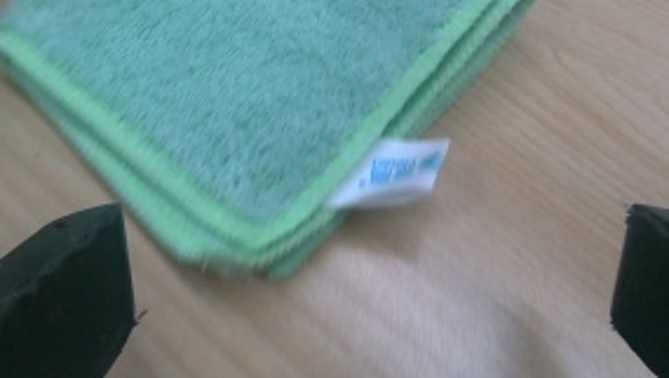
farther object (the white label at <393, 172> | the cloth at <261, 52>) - The cloth.
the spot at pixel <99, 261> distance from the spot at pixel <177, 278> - 57 mm.
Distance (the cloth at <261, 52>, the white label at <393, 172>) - 55 mm.
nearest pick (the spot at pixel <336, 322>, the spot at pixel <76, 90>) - The spot at pixel <336, 322>.
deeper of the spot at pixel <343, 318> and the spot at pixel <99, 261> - The spot at pixel <343, 318>.
